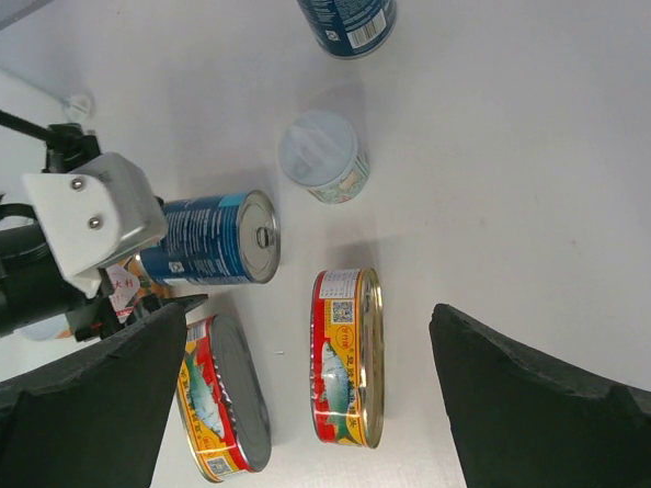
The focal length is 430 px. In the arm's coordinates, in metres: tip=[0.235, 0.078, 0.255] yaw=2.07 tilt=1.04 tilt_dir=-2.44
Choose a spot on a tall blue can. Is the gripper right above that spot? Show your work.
Tall blue can: at (351, 27)
Where the gripper would land: (398, 310)
Gap right in the image ≈ -0.029 m
Gap up in the image ≈ 0.249 m
Image right, in the arm's axes = (cos(yaw), sin(yaw)) = (cos(2.07), sin(2.07)) = (-0.479, 0.878)
Image up, in the arm's axes = (-sin(yaw), cos(yaw)) = (-0.878, -0.479)
Move = gap right * image right + gap up * image up = -0.029 * (-0.479, 0.878) + 0.249 * (-0.878, -0.479) = (-0.205, -0.145) m
Target = tip + move = (0.235, 0.078) + (-0.205, -0.145) = (0.030, -0.067) m
Distance to move = sqrt((-0.205)^2 + (-0.145)^2) = 0.251 m
Lined up (within 0.02 m)? 0.251 >= 0.02, so no
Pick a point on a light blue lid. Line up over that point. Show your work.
Light blue lid: at (317, 150)
Where the gripper would land: (398, 310)
Gap right in the image ≈ -0.055 m
Gap up in the image ≈ 0.131 m
Image right, in the arm's axes = (cos(yaw), sin(yaw)) = (cos(2.07), sin(2.07)) = (-0.479, 0.878)
Image up, in the arm's axes = (-sin(yaw), cos(yaw)) = (-0.878, -0.479)
Move = gap right * image right + gap up * image up = -0.055 * (-0.479, 0.878) + 0.131 * (-0.878, -0.479) = (-0.089, -0.111) m
Target = tip + move = (0.235, 0.078) + (-0.089, -0.111) = (0.146, -0.033) m
Distance to move = sqrt((-0.089)^2 + (-0.111)^2) = 0.142 m
Lined up to begin with (within 0.02 m)? 0.142 >= 0.02, so no
